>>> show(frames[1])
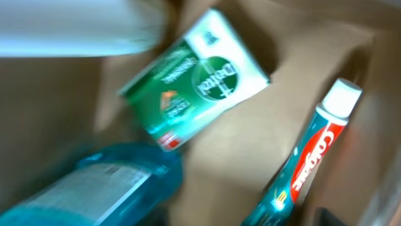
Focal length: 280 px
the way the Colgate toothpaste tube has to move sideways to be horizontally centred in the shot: left.
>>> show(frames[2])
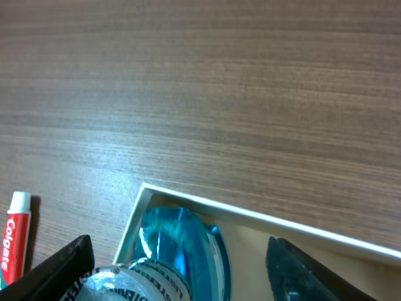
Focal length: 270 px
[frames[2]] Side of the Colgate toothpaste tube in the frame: left.
